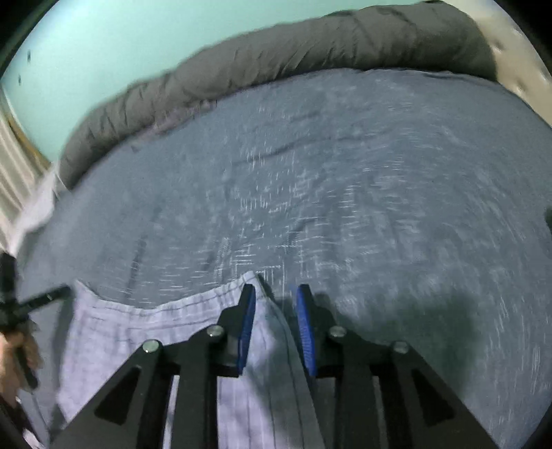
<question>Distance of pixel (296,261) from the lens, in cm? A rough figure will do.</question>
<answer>around 16 cm</answer>
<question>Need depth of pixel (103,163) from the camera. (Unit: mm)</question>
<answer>around 550 mm</answer>
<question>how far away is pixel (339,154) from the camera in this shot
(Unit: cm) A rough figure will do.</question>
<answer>around 22 cm</answer>
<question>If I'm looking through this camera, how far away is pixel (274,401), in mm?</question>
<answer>around 105 mm</answer>
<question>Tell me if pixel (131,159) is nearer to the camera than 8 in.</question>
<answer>no</answer>
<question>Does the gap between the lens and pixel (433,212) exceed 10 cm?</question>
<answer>yes</answer>
